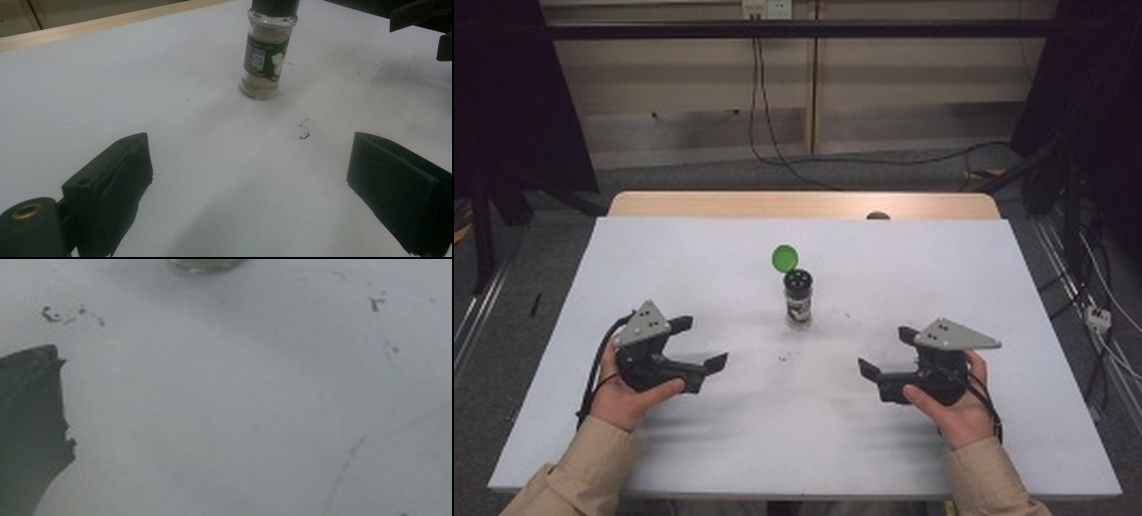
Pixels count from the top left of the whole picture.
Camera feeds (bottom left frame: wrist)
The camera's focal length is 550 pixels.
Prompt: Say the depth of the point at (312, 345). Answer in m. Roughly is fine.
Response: 0.20

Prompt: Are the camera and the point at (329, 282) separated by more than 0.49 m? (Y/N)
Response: N.

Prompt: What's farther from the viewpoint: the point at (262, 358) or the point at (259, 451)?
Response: point at (262, 358)

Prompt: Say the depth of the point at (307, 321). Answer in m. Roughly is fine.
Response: 0.20

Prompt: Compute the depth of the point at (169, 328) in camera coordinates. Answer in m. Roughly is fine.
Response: 0.21

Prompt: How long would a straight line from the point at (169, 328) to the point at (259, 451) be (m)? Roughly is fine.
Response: 0.07

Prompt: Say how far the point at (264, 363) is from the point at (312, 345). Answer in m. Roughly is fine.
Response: 0.02

